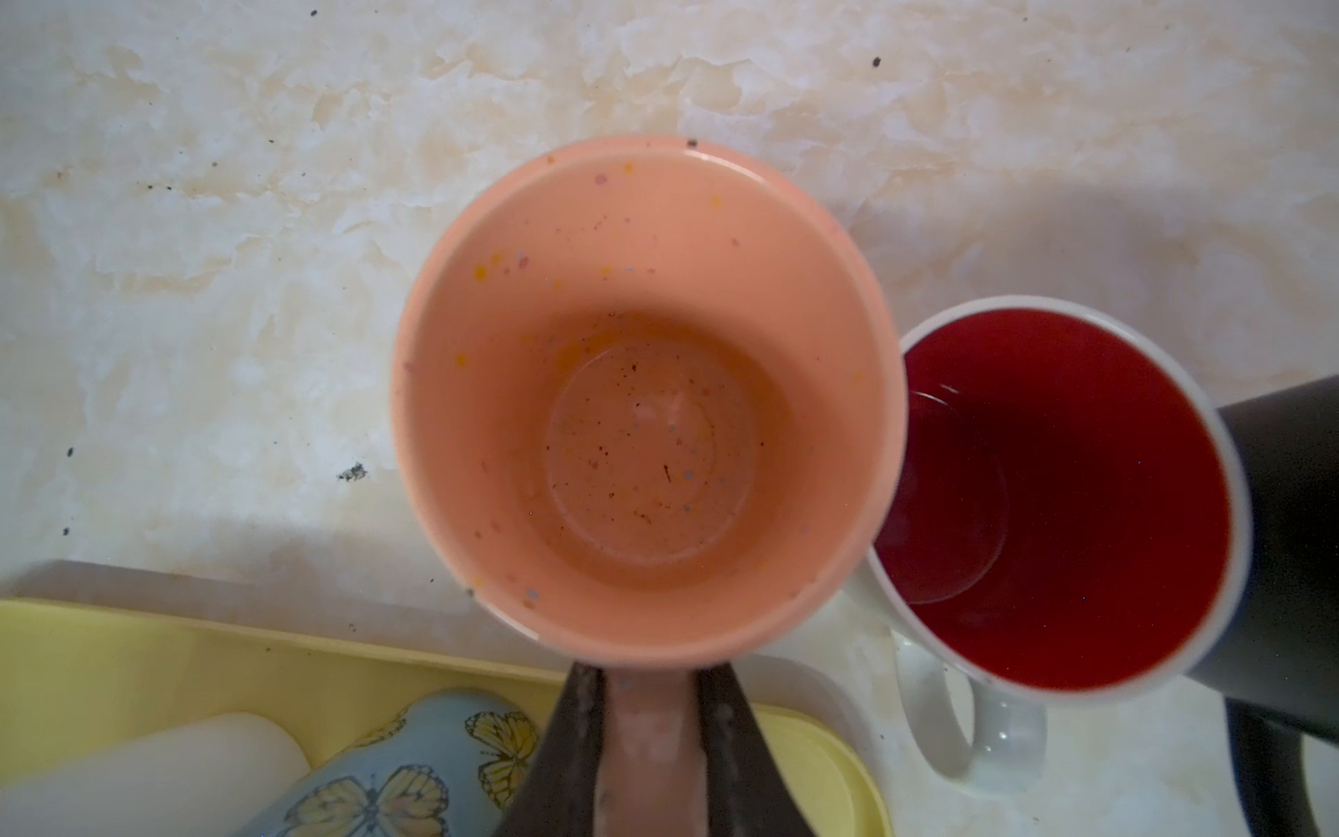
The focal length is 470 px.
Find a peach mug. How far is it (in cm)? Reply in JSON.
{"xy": [648, 385], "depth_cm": 13.4}
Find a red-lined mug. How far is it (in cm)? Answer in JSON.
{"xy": [1057, 565], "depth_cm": 14.4}
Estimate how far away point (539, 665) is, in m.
0.182
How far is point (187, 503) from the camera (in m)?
0.210
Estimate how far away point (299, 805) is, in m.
0.114
